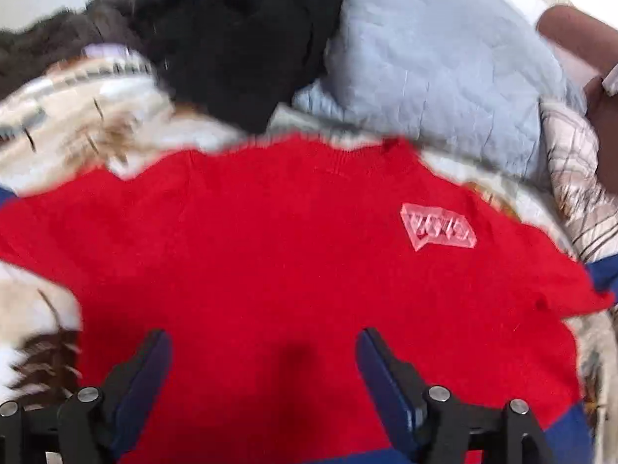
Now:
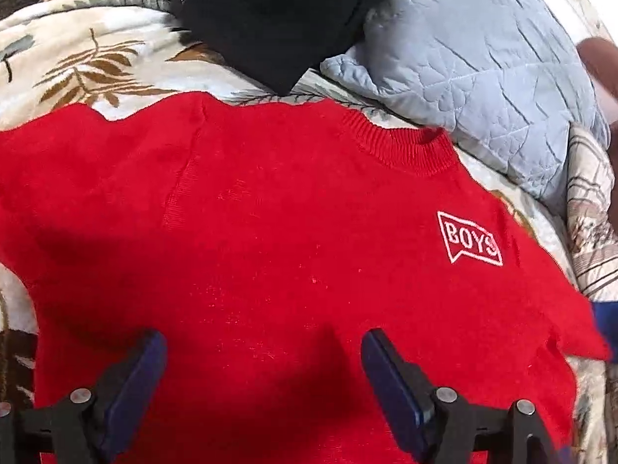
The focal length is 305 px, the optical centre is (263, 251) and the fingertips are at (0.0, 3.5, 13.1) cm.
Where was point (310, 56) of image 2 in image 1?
[277, 99]
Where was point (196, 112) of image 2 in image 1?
[188, 165]
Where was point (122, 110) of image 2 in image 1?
[131, 169]
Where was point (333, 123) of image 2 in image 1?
[300, 155]
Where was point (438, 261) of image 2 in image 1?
[408, 252]
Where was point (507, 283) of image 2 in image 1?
[483, 261]
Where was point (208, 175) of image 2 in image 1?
[200, 210]
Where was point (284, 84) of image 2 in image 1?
[259, 127]
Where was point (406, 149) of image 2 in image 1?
[368, 164]
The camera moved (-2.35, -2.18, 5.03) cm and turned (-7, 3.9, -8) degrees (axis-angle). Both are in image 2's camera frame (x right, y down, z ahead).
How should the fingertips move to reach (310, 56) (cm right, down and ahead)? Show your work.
Match in image 1: (277, 99)
Lens distortion: too large to triangulate
Depth ≈ 24.6 cm
Right of the camera ≈ 4.5 cm
Down from the camera ≈ -18.6 cm
Offset = (right, down, depth) − fingertips = (4.5, -18.6, 24.6) − (0.0, 3.5, 13.1) = (4.5, -22.1, 11.5) cm
Would the fingertips close on that exact spot? no
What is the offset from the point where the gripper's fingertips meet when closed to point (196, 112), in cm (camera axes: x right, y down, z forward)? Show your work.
Match in image 1: (188, 165)
Lens distortion: noticeable, but triangulation still works here
Corrected for the turn = (188, 165) rotated by (7, -3.9, 8) degrees = (178, 109)
Shift in x = 178 − 196 = -18 px
Pixels from centre = 178 − 263 = -85 px
Depth = (focal length × move right − pixels from centre × move ahead) ÷ shift = (305 × (-2.35) − (-85) × 5.03) ÷ (-18) = (-716.75 − (-427.55)) ÷ (-18) = -289.2 ÷ (-18) = 16.1 cm
Right of the camera ≈ -3.9 cm
Down from the camera ≈ -8.1 cm
Offset = (right, down, depth) − fingertips = (-3.9, -8.1, 16.1) − (0.0, 3.5, 13.1) = (-3.9, -11.6, 3.0) cm
Would the fingertips close on that exact spot? no
